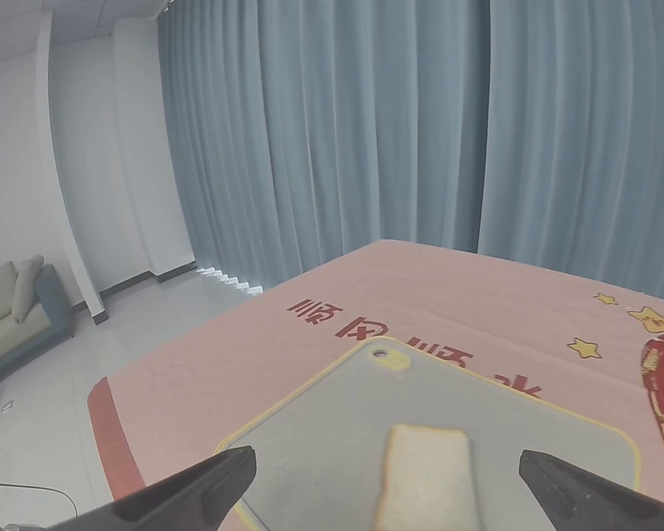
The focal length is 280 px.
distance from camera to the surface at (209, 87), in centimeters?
Roughly 191.6 cm.

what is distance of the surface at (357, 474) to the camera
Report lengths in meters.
Roughly 0.142 m.

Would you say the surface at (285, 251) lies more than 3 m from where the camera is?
Nope.

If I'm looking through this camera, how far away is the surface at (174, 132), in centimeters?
Roughly 254.4 cm.

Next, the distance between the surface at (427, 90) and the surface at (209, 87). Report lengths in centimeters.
Roughly 174.4 cm.

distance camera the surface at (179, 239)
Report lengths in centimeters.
Roughly 307.2 cm.

